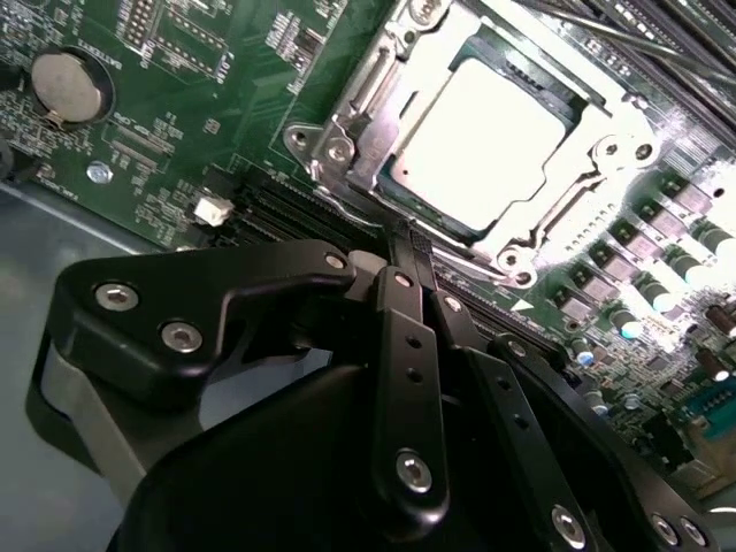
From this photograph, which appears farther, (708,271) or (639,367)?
(639,367)

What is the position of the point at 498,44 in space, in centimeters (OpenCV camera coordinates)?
(3.7, -6.4, 12.7)

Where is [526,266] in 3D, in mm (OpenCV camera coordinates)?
(58, -2, 164)

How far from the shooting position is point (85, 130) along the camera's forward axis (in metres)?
0.147

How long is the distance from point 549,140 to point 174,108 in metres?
0.116

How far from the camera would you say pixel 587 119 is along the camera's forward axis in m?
0.132

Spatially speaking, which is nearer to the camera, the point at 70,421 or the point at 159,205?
the point at 70,421

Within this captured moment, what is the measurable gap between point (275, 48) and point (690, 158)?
13.4cm

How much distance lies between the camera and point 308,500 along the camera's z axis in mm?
62

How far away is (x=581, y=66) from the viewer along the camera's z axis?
13.0 centimetres

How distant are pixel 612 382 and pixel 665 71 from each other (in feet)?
0.405

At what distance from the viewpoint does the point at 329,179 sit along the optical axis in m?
0.148

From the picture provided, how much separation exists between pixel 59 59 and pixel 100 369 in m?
0.109

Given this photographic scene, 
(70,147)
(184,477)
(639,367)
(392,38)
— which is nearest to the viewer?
(184,477)

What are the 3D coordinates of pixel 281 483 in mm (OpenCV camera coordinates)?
(-12, 29, 63)

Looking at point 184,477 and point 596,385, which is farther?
point 596,385

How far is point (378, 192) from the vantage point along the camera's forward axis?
14.8 centimetres

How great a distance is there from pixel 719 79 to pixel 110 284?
0.542ft

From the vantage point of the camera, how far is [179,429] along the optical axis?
70 millimetres

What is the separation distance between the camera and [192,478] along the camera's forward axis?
2.28 inches

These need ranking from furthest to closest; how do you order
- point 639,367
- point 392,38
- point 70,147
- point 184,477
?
point 639,367 → point 70,147 → point 392,38 → point 184,477

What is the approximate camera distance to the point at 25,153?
0.495 ft
